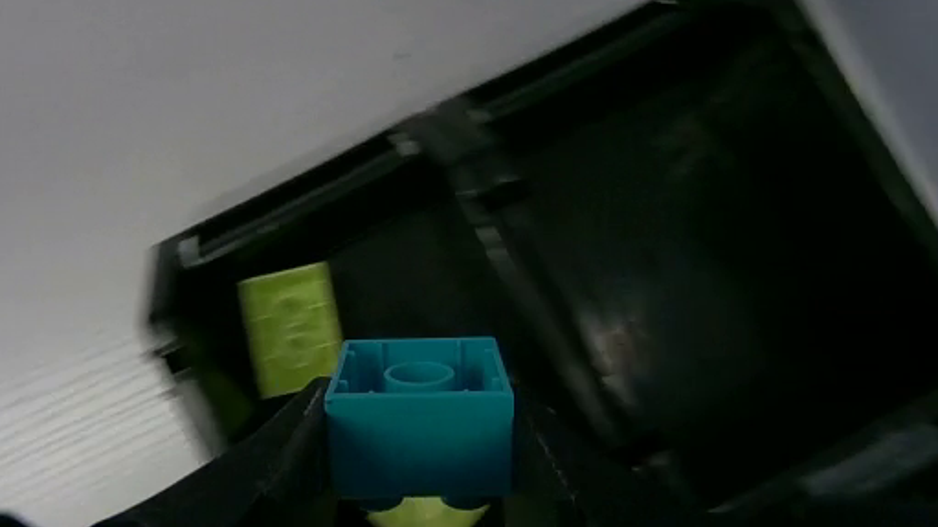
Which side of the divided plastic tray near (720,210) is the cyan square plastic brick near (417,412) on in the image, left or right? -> left
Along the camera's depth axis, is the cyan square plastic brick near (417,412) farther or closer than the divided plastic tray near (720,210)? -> closer
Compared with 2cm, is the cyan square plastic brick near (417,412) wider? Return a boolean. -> True
